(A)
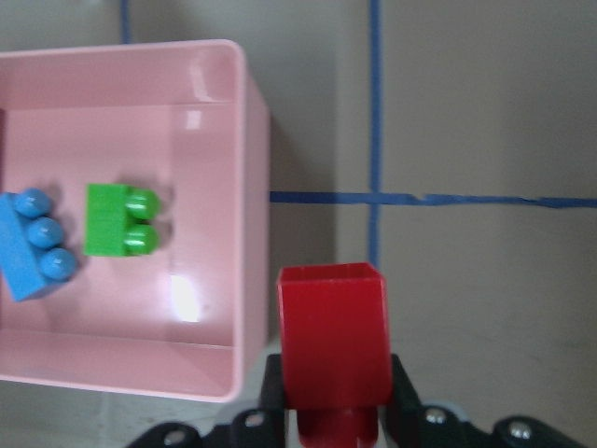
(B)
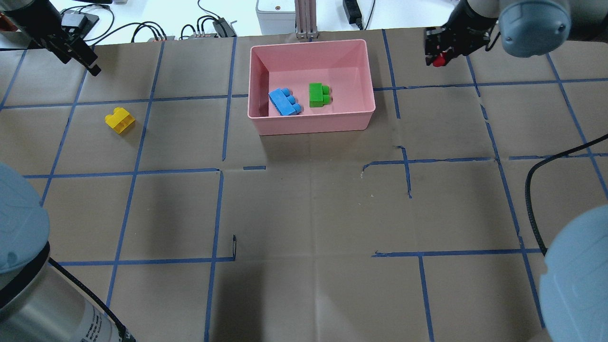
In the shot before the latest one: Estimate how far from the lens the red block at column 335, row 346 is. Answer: I'd say 126 mm.
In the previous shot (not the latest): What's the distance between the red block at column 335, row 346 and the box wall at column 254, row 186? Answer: I'd say 218 mm.
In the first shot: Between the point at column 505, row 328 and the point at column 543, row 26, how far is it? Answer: approx 248 mm
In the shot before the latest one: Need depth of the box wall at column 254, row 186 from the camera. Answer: Around 329 mm.
